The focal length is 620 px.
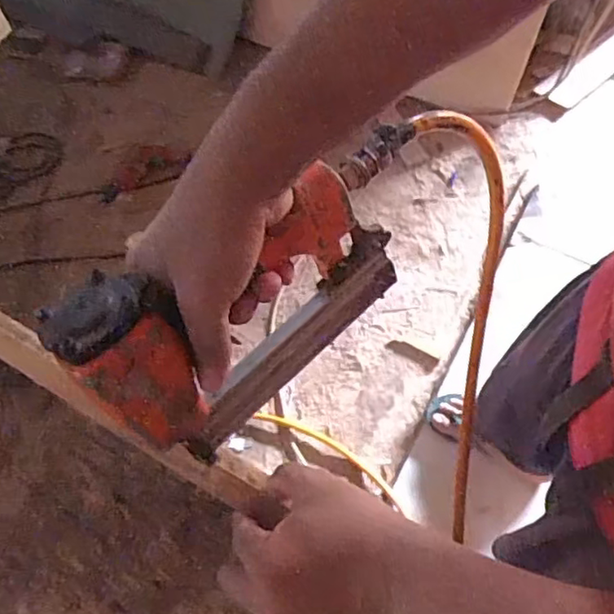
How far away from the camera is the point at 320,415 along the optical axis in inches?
50.45

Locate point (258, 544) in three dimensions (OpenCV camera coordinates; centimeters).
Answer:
(-3.1, 14.9, 39.2)

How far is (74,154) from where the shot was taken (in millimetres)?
864

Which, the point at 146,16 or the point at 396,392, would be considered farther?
the point at 396,392

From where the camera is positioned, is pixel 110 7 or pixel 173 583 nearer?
pixel 173 583

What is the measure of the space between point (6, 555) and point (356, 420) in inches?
34.39

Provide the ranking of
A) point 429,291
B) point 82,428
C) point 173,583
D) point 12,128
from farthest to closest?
point 429,291 → point 12,128 → point 82,428 → point 173,583

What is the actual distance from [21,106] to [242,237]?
58.4cm

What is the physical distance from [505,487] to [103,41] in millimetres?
1070

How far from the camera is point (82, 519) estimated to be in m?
0.476

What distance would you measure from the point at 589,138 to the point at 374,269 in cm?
135.4

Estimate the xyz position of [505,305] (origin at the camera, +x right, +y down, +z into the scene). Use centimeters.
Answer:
(44.7, -0.3, 140.5)

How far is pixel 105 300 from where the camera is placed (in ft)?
1.095

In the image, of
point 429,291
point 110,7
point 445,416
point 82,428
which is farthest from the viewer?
point 429,291

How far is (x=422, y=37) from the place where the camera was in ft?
1.618

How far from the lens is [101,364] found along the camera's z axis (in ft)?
1.066

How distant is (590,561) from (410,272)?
971 millimetres

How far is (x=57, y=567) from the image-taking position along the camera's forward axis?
46.0cm

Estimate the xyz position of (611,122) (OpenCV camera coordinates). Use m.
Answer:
(0.777, -0.470, 1.588)

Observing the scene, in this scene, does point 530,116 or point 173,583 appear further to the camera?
point 530,116

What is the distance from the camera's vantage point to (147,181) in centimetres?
93.8

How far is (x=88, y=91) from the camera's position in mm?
809

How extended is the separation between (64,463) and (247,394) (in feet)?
0.552
